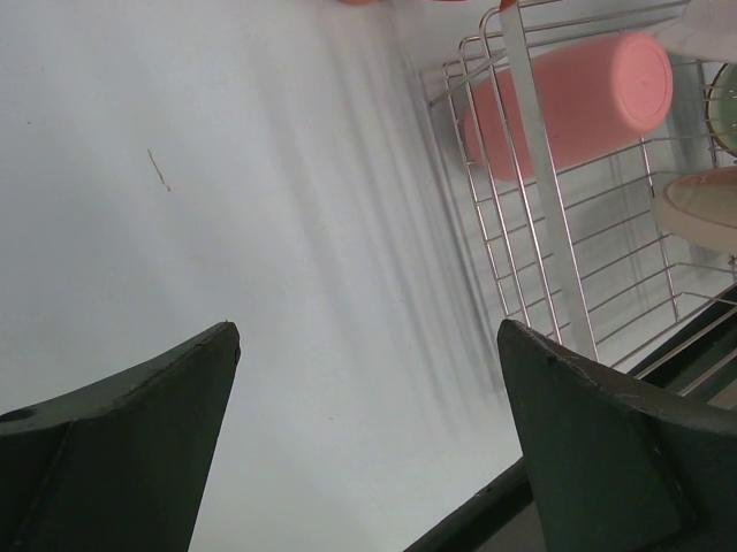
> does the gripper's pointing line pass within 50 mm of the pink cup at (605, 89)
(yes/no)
No
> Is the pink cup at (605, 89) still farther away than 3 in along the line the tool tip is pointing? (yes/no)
Yes
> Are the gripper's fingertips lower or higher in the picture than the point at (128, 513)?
Higher
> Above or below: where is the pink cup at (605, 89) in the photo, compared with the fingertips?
Above
